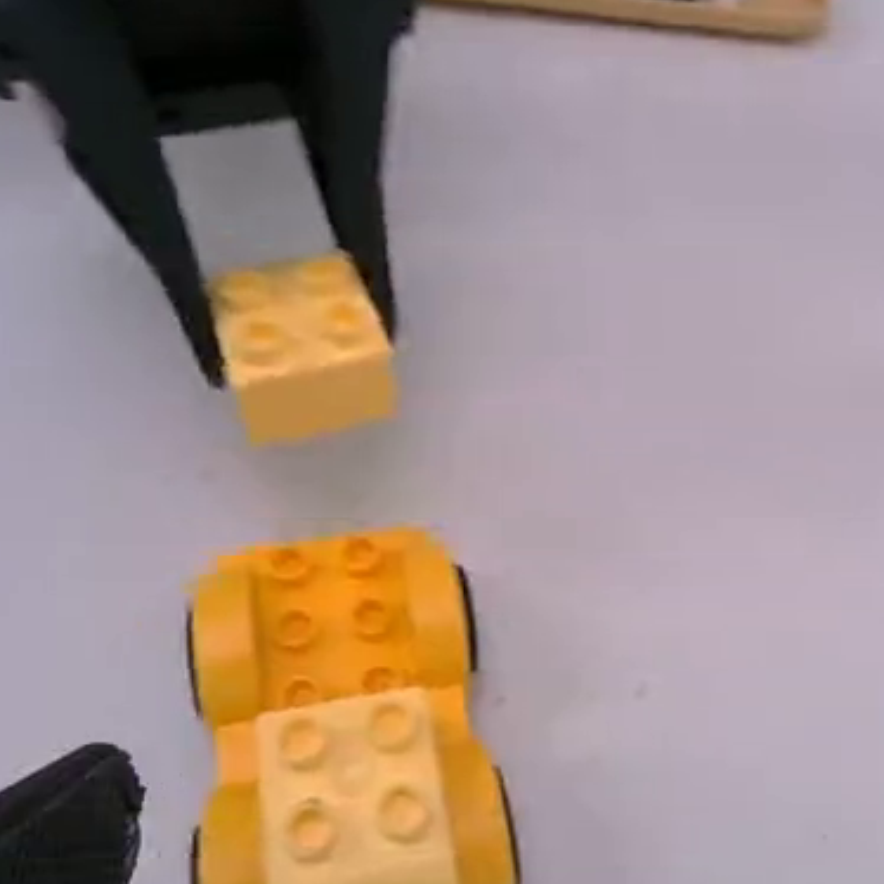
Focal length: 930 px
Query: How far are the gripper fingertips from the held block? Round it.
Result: I'd put it at 5 inches.
